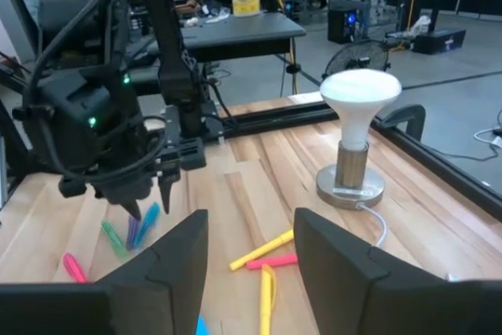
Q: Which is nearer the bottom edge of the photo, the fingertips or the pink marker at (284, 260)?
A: the pink marker at (284, 260)
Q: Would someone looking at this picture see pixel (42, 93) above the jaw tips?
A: yes
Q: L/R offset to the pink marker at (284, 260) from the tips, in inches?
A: 2.4 inches right
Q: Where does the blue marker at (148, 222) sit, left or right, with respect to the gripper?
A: left
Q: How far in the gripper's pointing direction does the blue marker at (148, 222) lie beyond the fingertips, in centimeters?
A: 29.7 centimeters
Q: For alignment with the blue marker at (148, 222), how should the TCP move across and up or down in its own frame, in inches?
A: 5.0 inches left, 7.0 inches down
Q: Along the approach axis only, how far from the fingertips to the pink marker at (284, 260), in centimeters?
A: 20.2 centimeters
